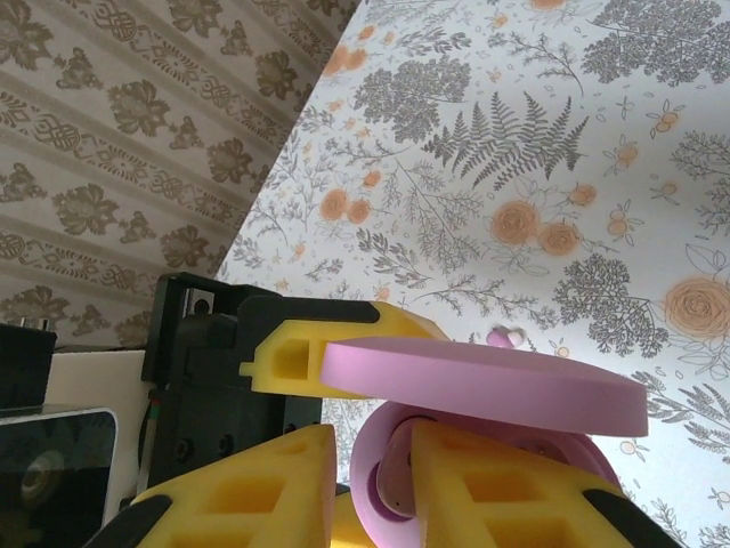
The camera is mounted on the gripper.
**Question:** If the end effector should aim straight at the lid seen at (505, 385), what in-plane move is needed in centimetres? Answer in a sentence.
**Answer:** Move the gripper 1.9 centimeters to the right and 2.8 centimeters up.

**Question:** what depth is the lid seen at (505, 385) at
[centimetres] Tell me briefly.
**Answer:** Roughly 6.7 centimeters from the viewpoint.

